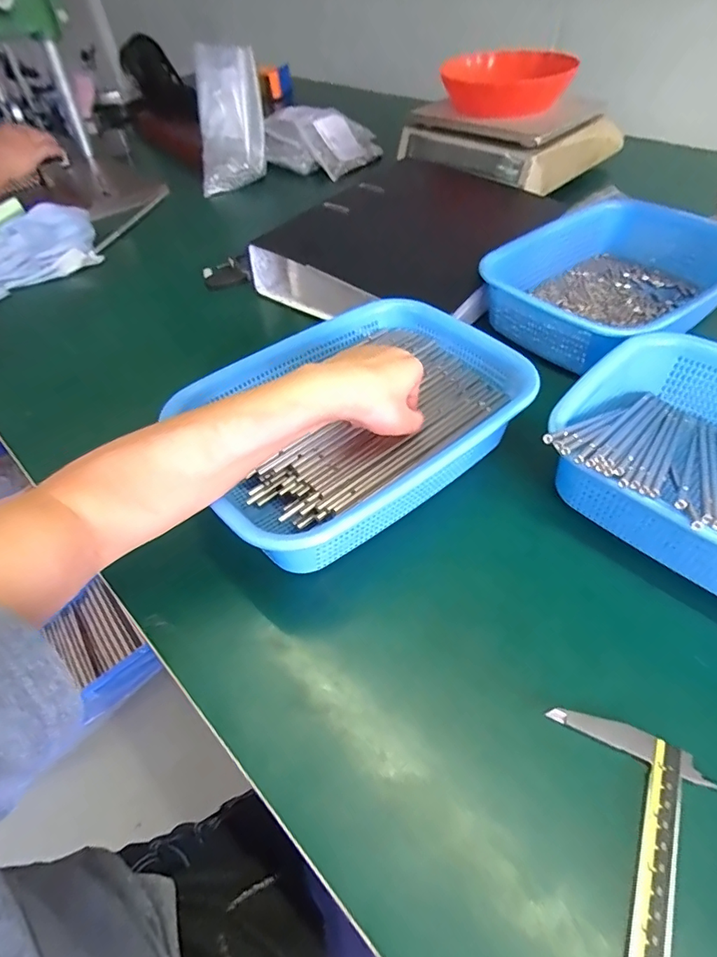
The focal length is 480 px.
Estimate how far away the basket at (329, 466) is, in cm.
42.6
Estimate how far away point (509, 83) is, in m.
0.763
